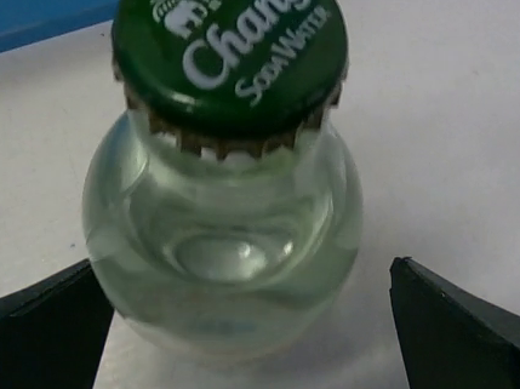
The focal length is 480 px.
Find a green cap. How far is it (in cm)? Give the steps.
Location: (229, 33)
Edges: (112, 49), (346, 35)
Size in pixels = √((346 − 112)² + (49 − 35)²) = 234 px
Actual size ≈ 2.7 cm
Distance from the camera = focal length × actual size / size in pixels = 480 × 2.7 / 234 = 5.5 cm
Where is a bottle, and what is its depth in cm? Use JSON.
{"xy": [223, 202], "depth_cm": 7.5}
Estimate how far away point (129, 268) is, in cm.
9.4
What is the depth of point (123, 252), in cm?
9.4
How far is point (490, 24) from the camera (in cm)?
27.9
